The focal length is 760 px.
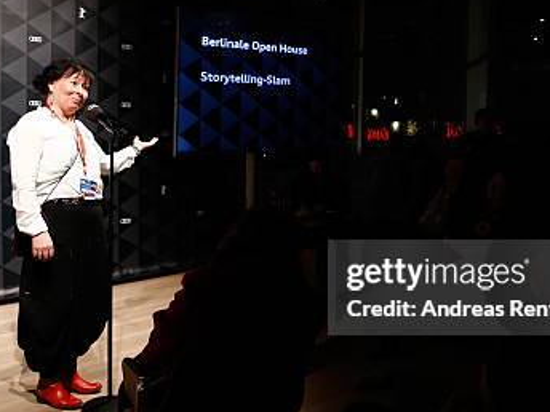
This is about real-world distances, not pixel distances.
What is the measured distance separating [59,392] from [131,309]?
1893mm

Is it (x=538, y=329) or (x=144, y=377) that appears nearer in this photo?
(x=144, y=377)

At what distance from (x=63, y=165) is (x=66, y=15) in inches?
101

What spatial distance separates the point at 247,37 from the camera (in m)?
5.94

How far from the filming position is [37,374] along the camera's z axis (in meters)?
3.97

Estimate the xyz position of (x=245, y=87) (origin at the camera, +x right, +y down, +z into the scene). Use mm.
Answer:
(-237, -949, 5981)

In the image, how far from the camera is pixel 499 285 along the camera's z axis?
501 cm

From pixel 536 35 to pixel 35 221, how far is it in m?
6.30

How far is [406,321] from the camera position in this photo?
16.5ft

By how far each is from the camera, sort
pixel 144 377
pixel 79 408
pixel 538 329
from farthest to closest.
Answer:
pixel 538 329 > pixel 79 408 > pixel 144 377

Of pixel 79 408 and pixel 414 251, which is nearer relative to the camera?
pixel 79 408

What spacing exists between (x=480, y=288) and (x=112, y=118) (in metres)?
2.95

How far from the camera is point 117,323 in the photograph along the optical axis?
5.05 m

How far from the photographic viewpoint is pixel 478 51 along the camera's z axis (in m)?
8.09

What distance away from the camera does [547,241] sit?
4492 millimetres

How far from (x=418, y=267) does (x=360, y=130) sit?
93.2 inches

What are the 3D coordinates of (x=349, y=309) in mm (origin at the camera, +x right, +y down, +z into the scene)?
(511, 712, 5289)

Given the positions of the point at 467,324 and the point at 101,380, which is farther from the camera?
the point at 467,324

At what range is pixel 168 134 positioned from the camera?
6.51 meters

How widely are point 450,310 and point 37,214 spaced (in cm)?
306

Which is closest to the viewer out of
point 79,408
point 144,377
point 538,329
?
point 144,377

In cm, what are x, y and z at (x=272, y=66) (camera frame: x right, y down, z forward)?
(-2, -114, 615)

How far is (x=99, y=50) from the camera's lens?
230 inches
